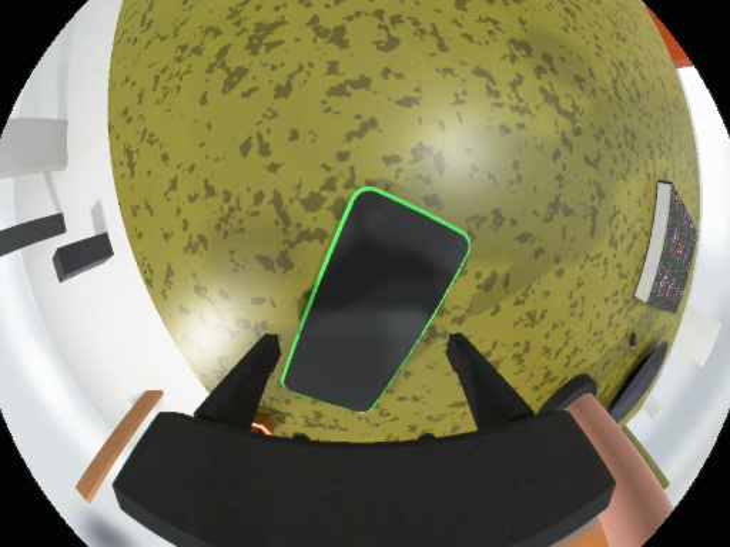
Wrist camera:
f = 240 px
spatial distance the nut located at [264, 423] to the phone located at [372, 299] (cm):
14.4
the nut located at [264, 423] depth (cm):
16.1
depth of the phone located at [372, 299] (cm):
13.0
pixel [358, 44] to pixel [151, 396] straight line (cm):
202.8
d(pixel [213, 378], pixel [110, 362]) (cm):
226.6
